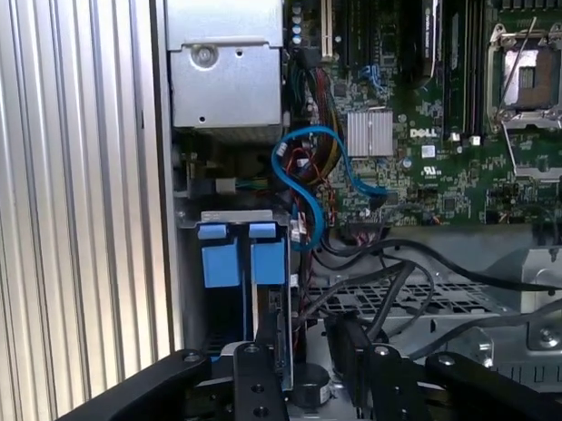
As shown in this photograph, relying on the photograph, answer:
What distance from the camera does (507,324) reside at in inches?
10.01

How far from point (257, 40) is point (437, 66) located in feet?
0.73

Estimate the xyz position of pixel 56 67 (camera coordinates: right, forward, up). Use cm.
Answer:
(-22.8, 36.2, 14.6)

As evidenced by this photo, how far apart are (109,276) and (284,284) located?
23.7 cm

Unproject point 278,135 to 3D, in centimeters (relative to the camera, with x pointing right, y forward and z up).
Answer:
(-0.2, 26.1, 5.4)

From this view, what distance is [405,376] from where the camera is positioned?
0.10 meters

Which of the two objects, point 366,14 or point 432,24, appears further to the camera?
point 366,14

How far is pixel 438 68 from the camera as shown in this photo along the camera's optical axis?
0.35m

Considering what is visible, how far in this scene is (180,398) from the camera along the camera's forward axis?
100mm

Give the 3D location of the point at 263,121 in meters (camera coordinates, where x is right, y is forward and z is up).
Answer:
(-0.010, 0.208, 0.051)

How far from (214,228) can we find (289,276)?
57 mm

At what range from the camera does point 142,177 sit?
37.1 cm

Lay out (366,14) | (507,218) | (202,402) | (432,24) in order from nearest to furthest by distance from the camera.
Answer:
(202,402) → (432,24) → (366,14) → (507,218)

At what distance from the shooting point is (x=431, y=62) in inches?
11.11

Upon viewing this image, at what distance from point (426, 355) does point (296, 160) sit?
7.60 inches

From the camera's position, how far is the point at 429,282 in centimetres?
36.6

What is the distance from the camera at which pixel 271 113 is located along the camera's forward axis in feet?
0.68

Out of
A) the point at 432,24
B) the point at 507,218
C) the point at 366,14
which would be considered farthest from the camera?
the point at 507,218

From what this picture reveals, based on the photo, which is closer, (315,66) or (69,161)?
(315,66)

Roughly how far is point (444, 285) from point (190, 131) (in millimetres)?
289

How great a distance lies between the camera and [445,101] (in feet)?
1.14

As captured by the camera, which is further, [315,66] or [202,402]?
[315,66]

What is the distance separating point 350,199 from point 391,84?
11.7 centimetres
